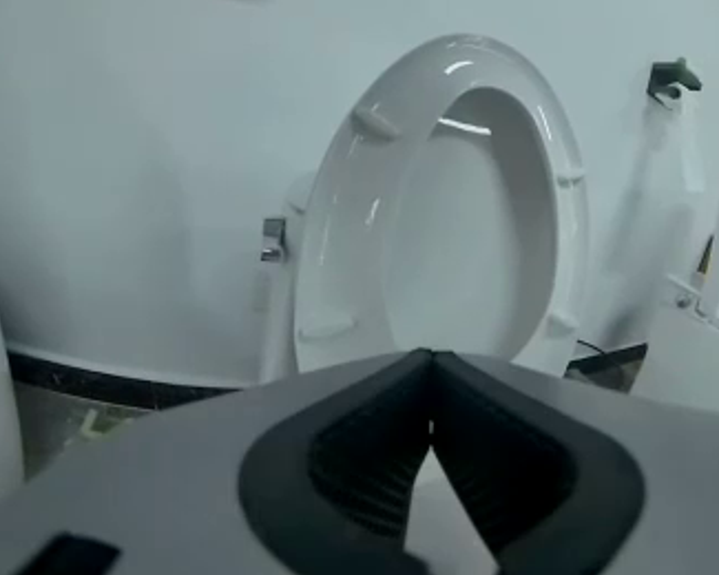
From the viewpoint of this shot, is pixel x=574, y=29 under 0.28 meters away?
no
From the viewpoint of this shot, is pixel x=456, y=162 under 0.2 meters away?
no
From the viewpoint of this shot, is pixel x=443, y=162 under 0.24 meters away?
no
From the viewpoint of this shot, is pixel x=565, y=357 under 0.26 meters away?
no
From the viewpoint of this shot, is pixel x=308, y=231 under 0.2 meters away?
no
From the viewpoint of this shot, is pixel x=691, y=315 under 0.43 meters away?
no
